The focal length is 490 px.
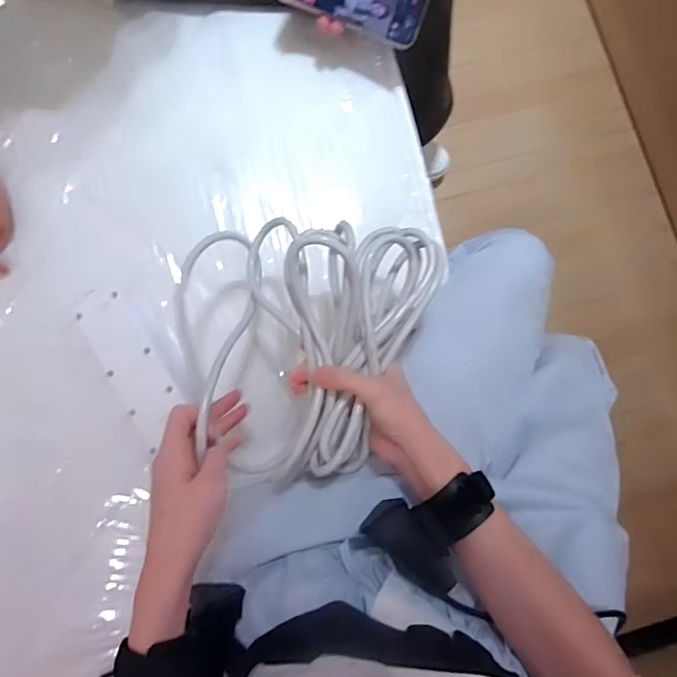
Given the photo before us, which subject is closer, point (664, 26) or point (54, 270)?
point (54, 270)

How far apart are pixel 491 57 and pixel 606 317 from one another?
908 mm

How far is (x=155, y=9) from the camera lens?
0.535 meters

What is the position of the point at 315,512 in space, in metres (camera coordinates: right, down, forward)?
(-0.020, 0.146, 0.417)

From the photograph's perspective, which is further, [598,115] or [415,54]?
[598,115]

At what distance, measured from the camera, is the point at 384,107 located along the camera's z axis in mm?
538

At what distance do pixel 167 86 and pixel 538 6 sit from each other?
1.298 meters

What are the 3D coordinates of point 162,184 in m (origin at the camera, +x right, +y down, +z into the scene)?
(-0.188, -0.164, 0.505)

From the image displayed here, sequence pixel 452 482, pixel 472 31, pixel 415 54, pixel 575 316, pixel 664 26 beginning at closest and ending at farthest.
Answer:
pixel 452 482 → pixel 415 54 → pixel 664 26 → pixel 575 316 → pixel 472 31

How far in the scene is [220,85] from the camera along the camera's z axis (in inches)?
20.36

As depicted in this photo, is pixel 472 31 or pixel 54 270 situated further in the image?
pixel 472 31

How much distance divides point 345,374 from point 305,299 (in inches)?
2.63

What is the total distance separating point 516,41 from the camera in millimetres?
1437

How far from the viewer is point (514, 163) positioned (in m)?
1.497

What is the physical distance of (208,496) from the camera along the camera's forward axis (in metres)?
0.346

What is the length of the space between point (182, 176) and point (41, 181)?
0.145 m

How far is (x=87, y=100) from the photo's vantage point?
0.507 m

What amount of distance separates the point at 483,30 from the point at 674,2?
71.8 centimetres

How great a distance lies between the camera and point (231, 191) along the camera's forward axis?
19.76 inches

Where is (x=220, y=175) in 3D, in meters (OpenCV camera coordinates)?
(-0.124, -0.172, 0.501)

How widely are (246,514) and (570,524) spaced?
0.284 m

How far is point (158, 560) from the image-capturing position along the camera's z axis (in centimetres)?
32.4

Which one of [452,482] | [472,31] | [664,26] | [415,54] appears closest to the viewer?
[452,482]
